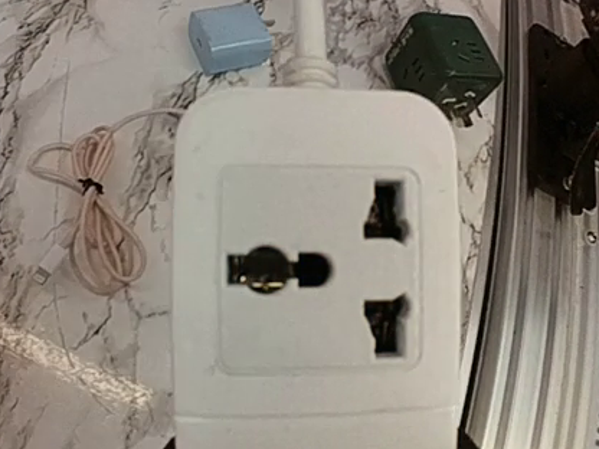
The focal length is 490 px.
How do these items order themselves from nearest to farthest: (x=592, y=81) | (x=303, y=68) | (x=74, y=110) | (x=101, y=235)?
1. (x=303, y=68)
2. (x=101, y=235)
3. (x=74, y=110)
4. (x=592, y=81)

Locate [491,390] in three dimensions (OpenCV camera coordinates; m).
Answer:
(0.117, 0.103, 0.271)

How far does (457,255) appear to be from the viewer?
7.9cm

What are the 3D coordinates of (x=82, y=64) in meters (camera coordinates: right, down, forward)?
(-0.140, -0.101, 0.280)

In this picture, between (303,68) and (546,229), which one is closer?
(303,68)

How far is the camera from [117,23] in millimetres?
297

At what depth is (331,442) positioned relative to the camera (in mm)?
75

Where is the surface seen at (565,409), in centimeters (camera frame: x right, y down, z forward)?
(17.7, 12.6, 27.8)

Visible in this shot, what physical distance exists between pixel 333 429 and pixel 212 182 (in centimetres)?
4.5

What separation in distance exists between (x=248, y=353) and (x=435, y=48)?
0.881 feet

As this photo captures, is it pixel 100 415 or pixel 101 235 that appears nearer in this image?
pixel 100 415

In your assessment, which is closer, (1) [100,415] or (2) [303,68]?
(2) [303,68]

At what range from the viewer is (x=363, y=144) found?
0.08 metres

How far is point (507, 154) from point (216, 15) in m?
0.23

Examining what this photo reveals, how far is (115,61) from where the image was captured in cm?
28.7

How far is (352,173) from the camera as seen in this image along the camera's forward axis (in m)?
0.08

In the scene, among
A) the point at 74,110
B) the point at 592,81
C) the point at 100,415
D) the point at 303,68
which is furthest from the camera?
the point at 592,81

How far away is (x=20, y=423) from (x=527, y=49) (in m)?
0.49

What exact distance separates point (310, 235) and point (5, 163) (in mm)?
239

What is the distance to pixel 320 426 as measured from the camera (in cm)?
7.5

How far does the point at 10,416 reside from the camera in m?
0.20

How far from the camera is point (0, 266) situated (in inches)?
8.76

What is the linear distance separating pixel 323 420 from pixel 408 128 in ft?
0.17
